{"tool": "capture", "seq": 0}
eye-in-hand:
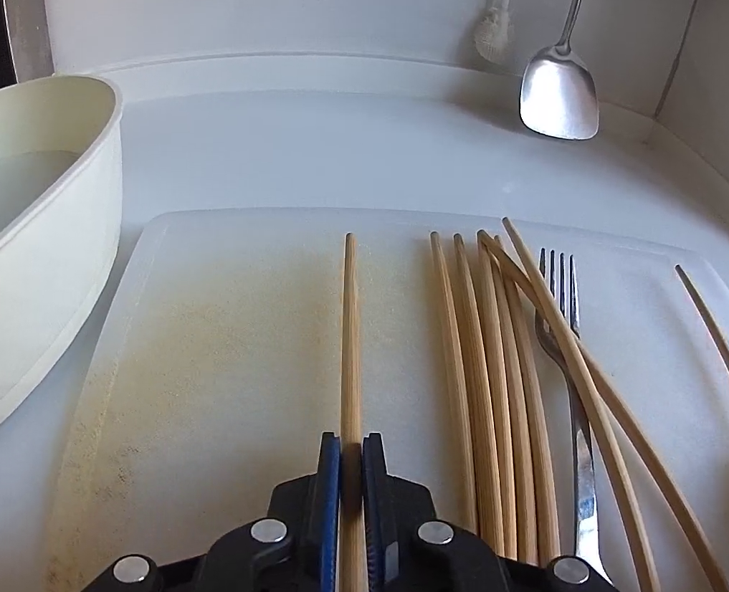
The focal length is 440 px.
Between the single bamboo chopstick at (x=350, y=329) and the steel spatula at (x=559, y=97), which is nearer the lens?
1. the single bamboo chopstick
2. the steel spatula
1
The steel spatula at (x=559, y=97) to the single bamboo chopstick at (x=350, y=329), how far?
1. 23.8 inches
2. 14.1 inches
2
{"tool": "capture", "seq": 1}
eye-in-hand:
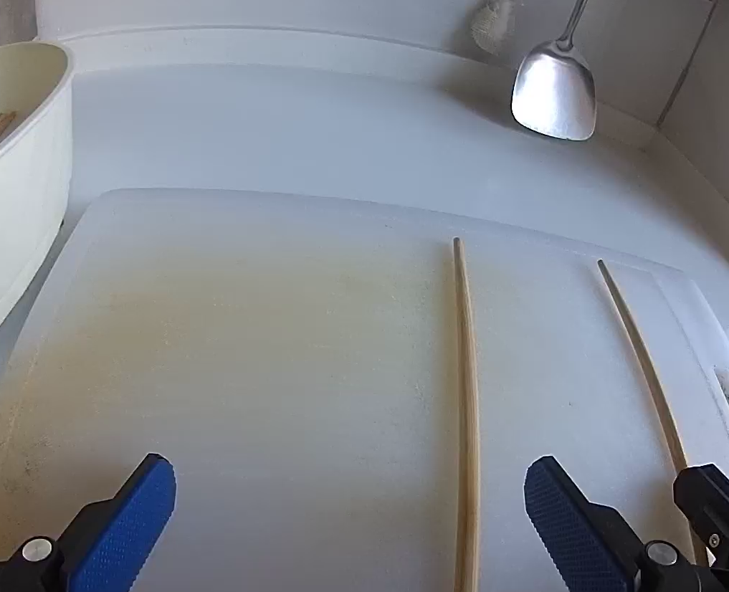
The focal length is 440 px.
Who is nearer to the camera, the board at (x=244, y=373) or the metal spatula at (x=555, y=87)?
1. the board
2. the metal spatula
1
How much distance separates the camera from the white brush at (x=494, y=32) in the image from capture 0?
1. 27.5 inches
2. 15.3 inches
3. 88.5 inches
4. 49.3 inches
2
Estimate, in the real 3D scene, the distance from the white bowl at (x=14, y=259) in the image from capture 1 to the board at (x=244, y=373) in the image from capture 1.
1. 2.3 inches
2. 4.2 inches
2
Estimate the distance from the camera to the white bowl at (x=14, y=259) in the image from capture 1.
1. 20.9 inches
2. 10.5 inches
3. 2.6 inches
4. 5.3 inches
4
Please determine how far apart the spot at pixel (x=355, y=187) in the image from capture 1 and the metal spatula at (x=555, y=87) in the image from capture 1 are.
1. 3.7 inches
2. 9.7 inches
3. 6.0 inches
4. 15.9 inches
2
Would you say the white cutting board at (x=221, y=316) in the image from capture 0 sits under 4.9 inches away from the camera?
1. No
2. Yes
1
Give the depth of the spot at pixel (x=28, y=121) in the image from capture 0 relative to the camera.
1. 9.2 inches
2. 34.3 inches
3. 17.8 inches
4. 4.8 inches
1
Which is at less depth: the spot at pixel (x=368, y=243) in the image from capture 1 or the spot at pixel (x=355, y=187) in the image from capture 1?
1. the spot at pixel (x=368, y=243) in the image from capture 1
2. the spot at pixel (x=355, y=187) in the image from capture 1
1
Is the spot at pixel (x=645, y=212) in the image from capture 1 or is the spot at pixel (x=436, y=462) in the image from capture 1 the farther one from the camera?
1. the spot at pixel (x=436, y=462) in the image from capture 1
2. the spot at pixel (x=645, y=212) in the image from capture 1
2
